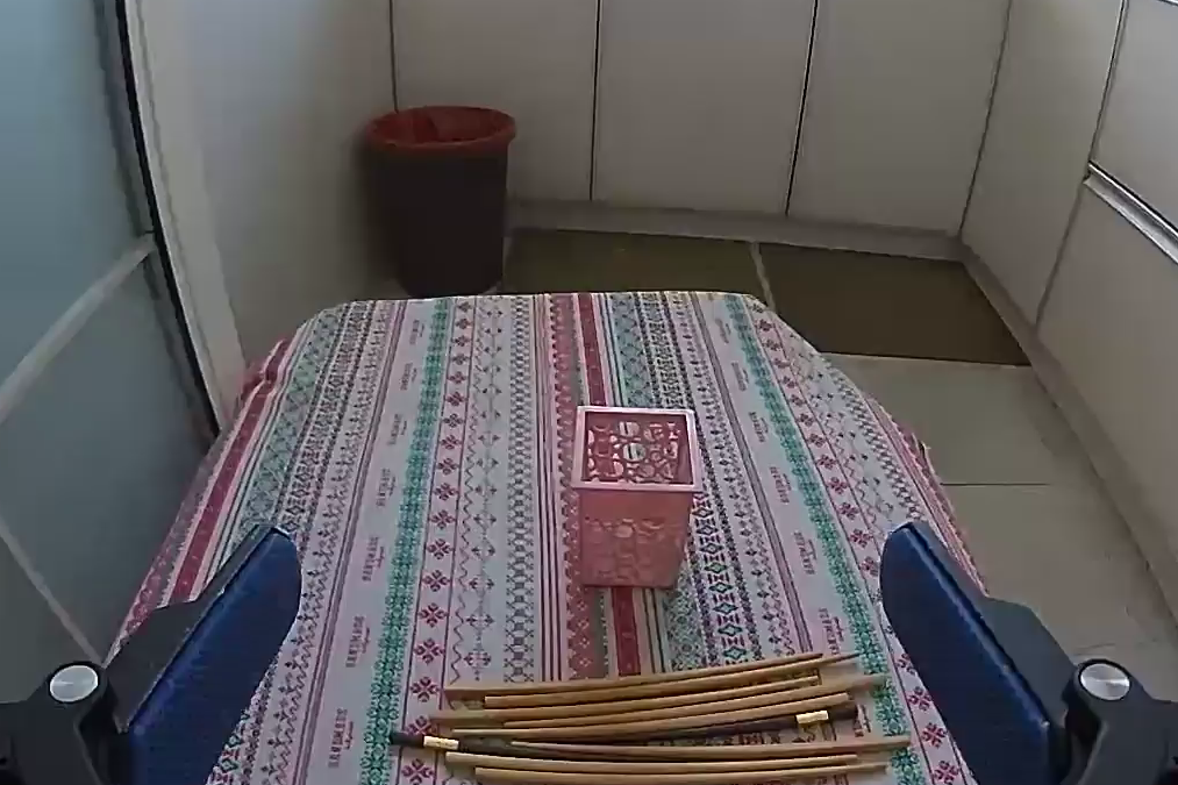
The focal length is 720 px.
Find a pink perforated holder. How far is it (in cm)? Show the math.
Location: (636, 458)
Edges: (631, 585), (635, 408)
Size in pixels = sqrt((635 - 631)^2 + (585 - 408)^2) = 177 px
True size ≈ 11.9 cm
Depth = focal length * true size / size in pixels = 720 * 11.9 / 177 = 48.4 cm
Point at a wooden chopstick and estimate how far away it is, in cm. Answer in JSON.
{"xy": [565, 684], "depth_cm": 39.6}
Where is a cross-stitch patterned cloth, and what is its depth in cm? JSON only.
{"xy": [404, 437], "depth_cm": 58.8}
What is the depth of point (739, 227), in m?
1.484
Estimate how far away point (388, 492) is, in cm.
53.2
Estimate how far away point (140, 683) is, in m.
0.069
